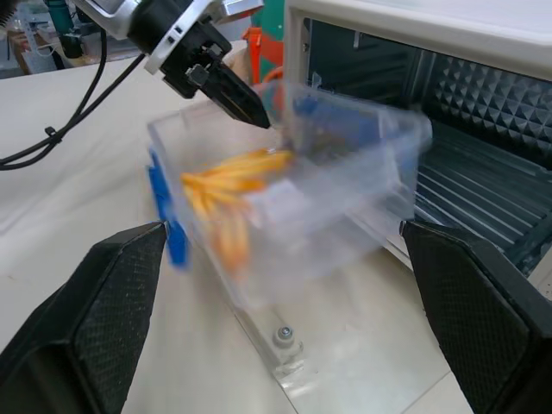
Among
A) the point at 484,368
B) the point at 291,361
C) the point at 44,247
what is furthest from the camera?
the point at 44,247

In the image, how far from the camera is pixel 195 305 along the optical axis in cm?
25.7

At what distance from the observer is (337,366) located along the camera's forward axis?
220 mm

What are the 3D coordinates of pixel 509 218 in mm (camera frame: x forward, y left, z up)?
(278, -196, -12)

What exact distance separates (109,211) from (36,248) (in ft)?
0.232

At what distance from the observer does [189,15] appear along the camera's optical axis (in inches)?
9.40

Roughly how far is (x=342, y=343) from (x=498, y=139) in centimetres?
29.5

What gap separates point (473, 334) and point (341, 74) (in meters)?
0.317

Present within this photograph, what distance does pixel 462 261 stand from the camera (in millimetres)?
70

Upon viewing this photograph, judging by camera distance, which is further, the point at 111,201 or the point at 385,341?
the point at 111,201

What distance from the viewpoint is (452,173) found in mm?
333

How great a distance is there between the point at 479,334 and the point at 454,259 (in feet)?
0.051

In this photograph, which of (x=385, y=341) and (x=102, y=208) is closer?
(x=385, y=341)

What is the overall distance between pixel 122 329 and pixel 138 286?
11 mm

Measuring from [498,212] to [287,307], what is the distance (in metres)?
0.194

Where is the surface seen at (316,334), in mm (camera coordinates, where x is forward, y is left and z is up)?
(237, -32, -90)

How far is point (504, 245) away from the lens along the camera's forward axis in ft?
0.848

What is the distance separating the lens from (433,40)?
19.9cm

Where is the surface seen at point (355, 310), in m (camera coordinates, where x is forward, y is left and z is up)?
(0.252, -0.063, -0.079)

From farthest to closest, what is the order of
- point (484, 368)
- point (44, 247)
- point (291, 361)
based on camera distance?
1. point (44, 247)
2. point (291, 361)
3. point (484, 368)

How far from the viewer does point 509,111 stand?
0.357 meters

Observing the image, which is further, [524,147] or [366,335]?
[524,147]

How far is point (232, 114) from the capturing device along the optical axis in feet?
0.955
